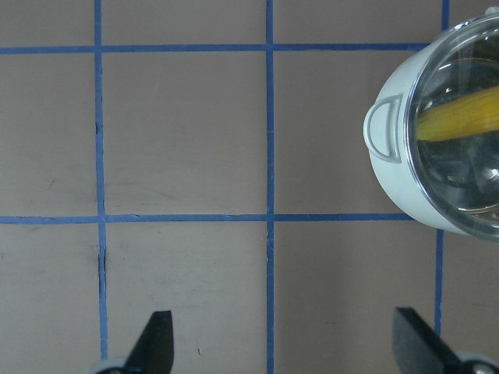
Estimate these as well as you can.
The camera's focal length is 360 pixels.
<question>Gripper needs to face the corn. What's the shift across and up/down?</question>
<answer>right: 243 millimeters, then up: 115 millimeters</answer>
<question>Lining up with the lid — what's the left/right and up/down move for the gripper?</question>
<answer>right: 224 millimeters, then up: 122 millimeters</answer>
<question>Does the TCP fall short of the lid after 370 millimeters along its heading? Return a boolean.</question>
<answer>false</answer>
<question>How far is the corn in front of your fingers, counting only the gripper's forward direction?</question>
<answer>269 millimeters</answer>
